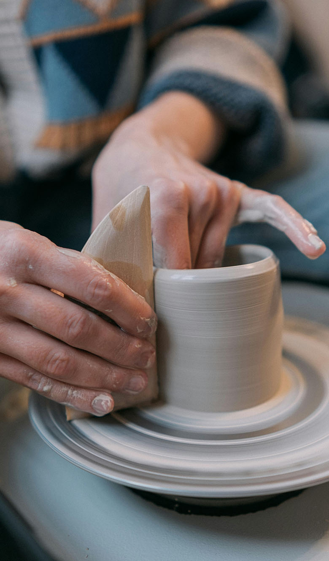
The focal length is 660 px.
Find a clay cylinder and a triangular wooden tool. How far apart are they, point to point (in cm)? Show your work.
Clay cylinder: pixel (220, 333), depth ~ 35.2 cm
Triangular wooden tool: pixel (128, 266), depth ~ 35.2 cm
Offset in the image plane ~ 6.1 cm
Depth offset = 35.2 - 35.2 = 0.0 cm
Straight-line distance = sqrt(offset in the image plane**2 + depth offset**2) = sqrt(6.1**2 + 0.0**2) = 6.1 cm
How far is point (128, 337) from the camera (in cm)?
34.9
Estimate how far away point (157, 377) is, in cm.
38.0
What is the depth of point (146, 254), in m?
0.357
